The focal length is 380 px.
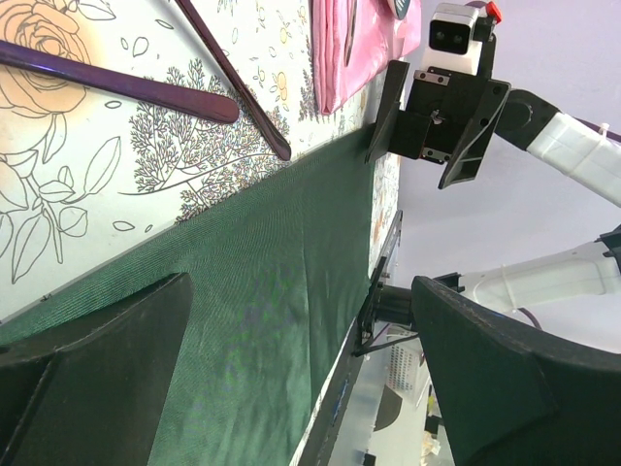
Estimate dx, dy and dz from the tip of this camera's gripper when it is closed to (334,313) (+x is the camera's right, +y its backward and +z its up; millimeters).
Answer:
(34, -250, -62)

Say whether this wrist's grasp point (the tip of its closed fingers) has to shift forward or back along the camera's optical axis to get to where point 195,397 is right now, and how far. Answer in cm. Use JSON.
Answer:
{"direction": "forward", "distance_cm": 2.4}

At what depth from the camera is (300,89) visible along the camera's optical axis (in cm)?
24.3

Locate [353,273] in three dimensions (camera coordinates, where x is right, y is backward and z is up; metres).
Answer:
(0.062, -0.465, -0.045)

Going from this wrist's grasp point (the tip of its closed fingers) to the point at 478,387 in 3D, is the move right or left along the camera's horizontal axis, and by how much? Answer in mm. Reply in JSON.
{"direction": "right", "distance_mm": 45}

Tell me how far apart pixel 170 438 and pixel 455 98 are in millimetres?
404

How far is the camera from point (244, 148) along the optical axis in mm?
187

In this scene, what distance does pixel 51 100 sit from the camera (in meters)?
0.095

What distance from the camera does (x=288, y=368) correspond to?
28.5cm

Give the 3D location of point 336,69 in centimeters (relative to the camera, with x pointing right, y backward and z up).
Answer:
(2.3, -26.5, 11.7)

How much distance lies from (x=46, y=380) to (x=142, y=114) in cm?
8.7

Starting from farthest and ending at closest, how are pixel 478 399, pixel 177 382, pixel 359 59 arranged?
pixel 359 59, pixel 177 382, pixel 478 399

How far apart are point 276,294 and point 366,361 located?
1.611 ft

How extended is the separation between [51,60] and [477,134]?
14.61 inches

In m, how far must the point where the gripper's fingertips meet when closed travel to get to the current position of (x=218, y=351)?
0.068

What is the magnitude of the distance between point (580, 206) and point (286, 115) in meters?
0.739

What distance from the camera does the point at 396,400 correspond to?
1474mm

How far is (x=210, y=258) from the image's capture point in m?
0.171

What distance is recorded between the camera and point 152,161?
0.131 m

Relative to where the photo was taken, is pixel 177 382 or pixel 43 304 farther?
pixel 177 382

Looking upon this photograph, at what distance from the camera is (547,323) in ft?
2.719

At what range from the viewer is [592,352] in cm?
7.5

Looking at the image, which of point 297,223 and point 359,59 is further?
point 359,59

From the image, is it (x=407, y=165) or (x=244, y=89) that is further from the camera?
(x=407, y=165)

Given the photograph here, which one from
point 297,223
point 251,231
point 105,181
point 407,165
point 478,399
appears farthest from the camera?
point 407,165

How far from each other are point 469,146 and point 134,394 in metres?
0.367

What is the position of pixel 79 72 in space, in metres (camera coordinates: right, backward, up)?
(-0.059, -0.098, 0.043)
